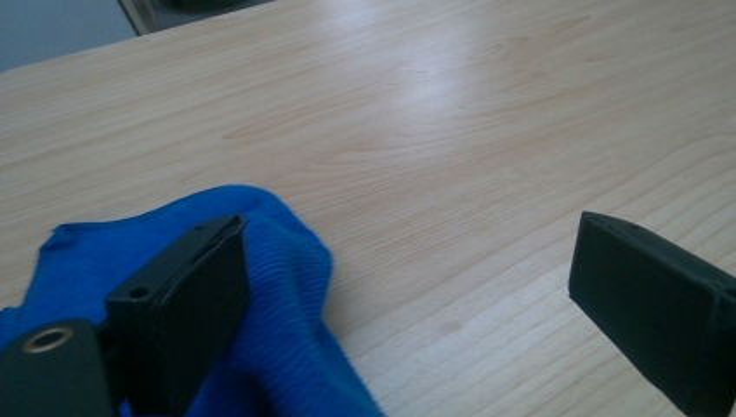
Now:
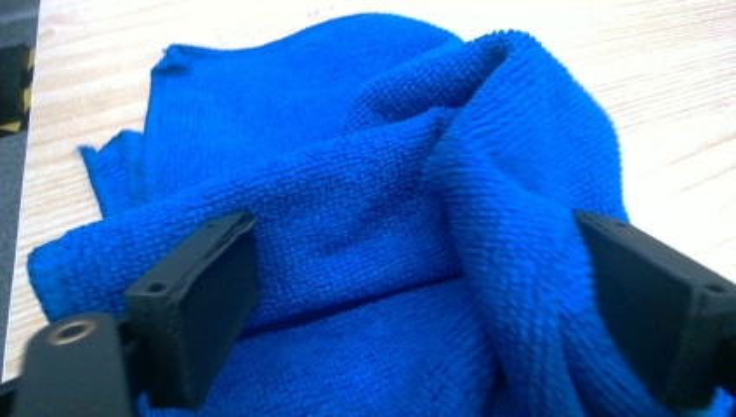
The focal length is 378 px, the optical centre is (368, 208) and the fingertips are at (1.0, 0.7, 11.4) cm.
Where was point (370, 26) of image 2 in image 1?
[218, 197]
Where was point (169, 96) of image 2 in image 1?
[52, 270]
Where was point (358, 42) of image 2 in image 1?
[208, 210]
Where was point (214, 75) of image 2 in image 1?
[95, 245]
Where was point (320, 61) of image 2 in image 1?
[179, 227]
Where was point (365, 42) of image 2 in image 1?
[213, 210]
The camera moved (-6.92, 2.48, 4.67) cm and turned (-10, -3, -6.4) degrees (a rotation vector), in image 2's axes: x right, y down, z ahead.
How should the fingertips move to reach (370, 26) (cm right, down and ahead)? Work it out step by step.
In image 1: (218, 197)
Lens distortion: small
Corrected for the turn = (218, 197) rotated by (10, 3, 6.4) degrees = (243, 115)
Shift in x = 243 - 370 = -127 px
Pixels from centre = 243 - 368 = -125 px
Depth = (focal length · move right - pixels from centre · move ahead) / shift = (378 · (-6.92) - (-125) · 4.67) / (-127) = (-2615.76 - (-583.75)) / (-127) = -2032.01 / (-127) = 16.0 cm
Right of the camera = (x - centre x) · depth / focal length = (370 - 368) · 16.0 / 378 = 0.1 cm
Down from the camera = (y - centre y) · depth / focal length = (26 - 208) · 16.0 / 378 = -7.7 cm
Offset = (right, down, depth) - fingertips = (0.1, -7.7, 16.0) - (1.0, 0.7, 11.4) = (-0.9, -8.4, 4.6) cm
Between the fingers? no
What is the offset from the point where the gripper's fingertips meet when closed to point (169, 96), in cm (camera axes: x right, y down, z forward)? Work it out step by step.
In image 1: (52, 270)
Lens distortion: small
Corrected for the turn = (52, 270) rotated by (10, 3, 6.4) degrees = (85, 170)
Shift in x = 85 - 169 = -84 px
Pixels from centre = 85 - 368 = -283 px
Depth = (focal length · move right - pixels from centre · move ahead) / shift = (378 · (-6.92) - (-283) · 4.67) / (-84) = (-2615.76 - (-1321.61)) / (-84) = -1294.15 / (-84) = 15.4 cm
Right of the camera = (x - centre x) · depth / focal length = (169 - 368) · 15.4 / 378 = -8.1 cm
Down from the camera = (y - centre y) · depth / focal length = (96 - 208) · 15.4 / 378 = -4.6 cm
Offset = (right, down, depth) - fingertips = (-8.1, -4.6, 15.4) - (1.0, 0.7, 11.4) = (-9.1, -5.3, 4.0) cm
Between the fingers? no
